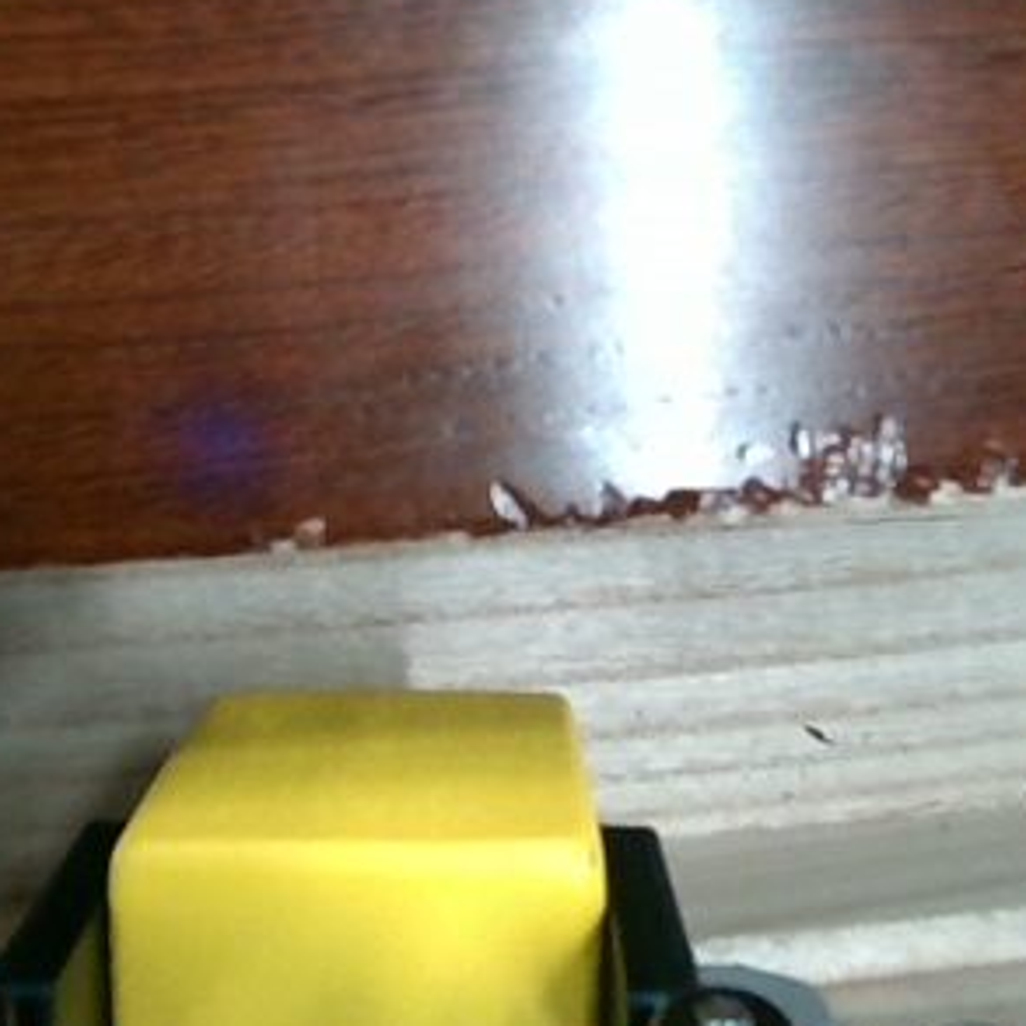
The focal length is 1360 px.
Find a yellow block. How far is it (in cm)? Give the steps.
Position in the image: (362, 877)
Opposite edges: (113, 966), (597, 966)
Span in the image = 597 - 113 = 484 px
Real span: about 4.8 cm
Depth = focal length * real span / span in the image = 1360 * 4.8 / 484 = 13.5 cm
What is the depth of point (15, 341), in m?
0.14
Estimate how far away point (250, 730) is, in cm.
16.3
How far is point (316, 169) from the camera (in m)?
0.14
